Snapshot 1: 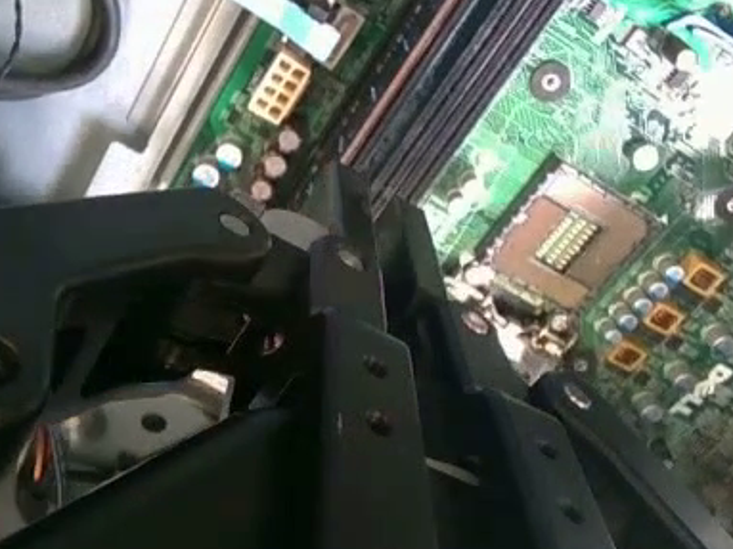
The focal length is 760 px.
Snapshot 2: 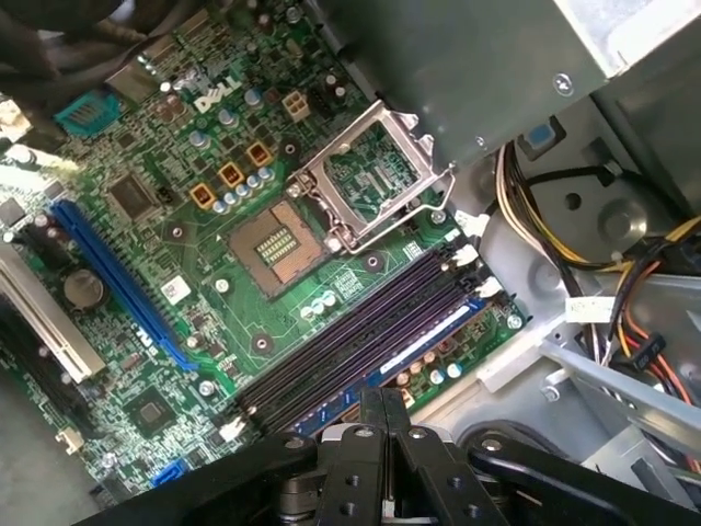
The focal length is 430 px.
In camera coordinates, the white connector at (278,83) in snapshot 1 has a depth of 204 mm.
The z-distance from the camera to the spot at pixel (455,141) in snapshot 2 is 189 mm.
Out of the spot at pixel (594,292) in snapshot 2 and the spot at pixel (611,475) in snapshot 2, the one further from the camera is the spot at pixel (594,292) in snapshot 2.
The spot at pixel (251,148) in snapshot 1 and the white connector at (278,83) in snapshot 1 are 25 mm apart.
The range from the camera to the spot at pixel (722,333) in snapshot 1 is 265 mm.
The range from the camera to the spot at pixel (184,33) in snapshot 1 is 220 mm.
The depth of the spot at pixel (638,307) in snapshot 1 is 252 mm.
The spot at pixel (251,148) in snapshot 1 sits 221 mm from the camera.
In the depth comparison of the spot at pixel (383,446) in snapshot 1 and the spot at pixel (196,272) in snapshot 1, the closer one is the spot at pixel (383,446) in snapshot 1.
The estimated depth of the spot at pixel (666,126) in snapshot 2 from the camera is 213 mm.
